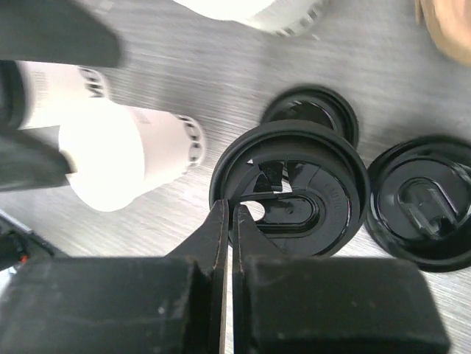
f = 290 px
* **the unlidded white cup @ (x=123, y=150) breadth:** 10.1 cm
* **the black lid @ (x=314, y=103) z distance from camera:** 23.3 cm
